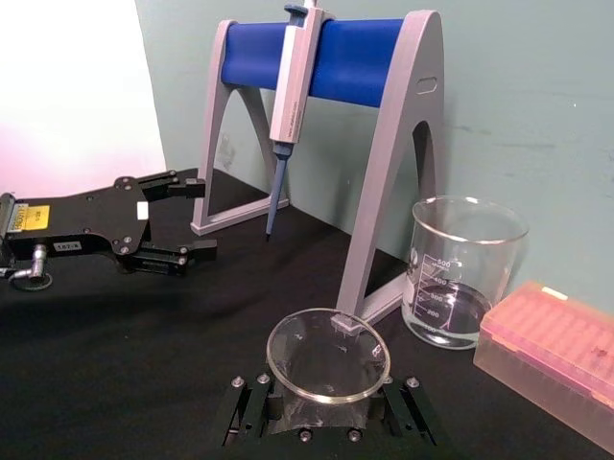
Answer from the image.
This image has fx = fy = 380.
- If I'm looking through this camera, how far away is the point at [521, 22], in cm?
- 30.5 cm or so.
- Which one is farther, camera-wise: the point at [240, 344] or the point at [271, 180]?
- The point at [271, 180] is the more distant one.
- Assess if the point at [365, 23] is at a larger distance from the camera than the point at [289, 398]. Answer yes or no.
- yes
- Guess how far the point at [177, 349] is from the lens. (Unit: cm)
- 34.5 cm or so.
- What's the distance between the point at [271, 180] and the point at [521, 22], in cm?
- Approximately 39.4 cm.
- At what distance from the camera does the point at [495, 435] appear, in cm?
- Somewhere near 27.1 cm.
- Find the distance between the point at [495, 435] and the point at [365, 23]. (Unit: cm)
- Around 33.9 cm, point to point.
